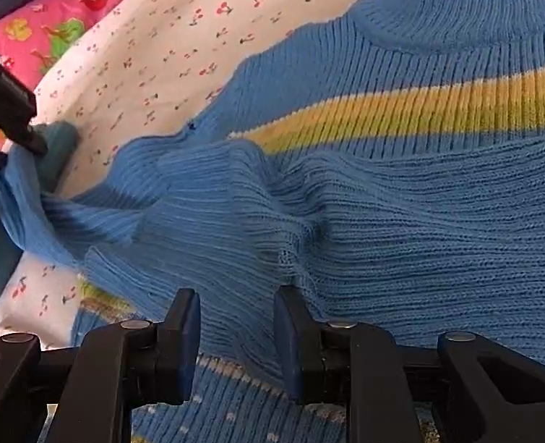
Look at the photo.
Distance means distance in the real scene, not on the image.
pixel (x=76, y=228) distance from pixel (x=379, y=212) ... 203 millimeters
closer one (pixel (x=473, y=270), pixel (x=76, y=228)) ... Pixel (x=473, y=270)
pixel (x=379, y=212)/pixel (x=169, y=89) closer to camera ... Pixel (x=379, y=212)
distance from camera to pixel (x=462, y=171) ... 164 millimeters
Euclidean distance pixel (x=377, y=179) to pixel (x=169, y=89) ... 244 millimeters
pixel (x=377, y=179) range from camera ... 185 millimeters
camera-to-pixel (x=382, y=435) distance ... 65 millimeters
